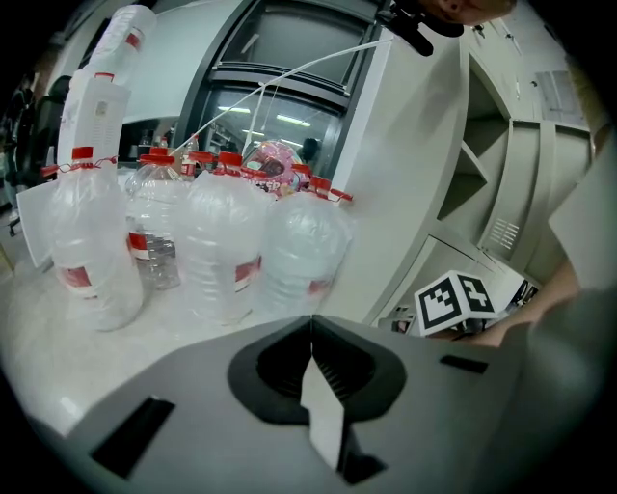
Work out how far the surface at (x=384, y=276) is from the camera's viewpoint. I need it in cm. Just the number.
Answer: 25.5
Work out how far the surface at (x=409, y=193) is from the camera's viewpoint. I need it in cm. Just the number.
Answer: 22.8
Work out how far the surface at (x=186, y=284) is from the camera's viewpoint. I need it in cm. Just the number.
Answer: 32.8
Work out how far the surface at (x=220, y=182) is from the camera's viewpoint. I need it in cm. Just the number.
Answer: 29.3
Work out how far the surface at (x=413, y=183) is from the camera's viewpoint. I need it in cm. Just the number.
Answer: 22.1
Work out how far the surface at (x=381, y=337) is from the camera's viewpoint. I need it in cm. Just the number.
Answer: 6.9
